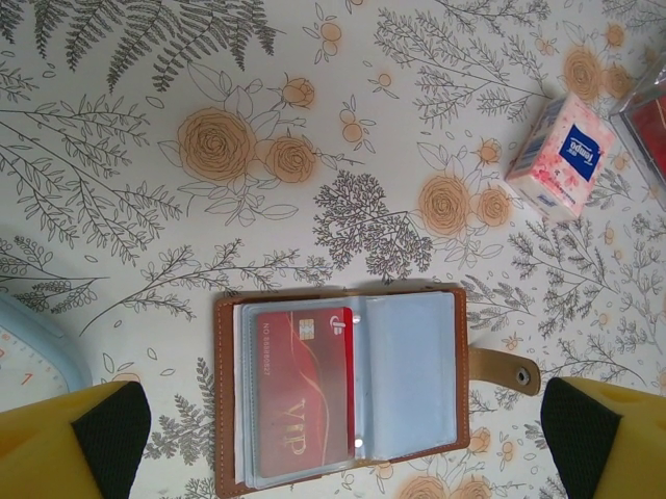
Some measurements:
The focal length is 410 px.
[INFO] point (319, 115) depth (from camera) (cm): 24
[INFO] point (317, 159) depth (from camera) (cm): 24
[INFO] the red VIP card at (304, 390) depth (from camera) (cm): 22
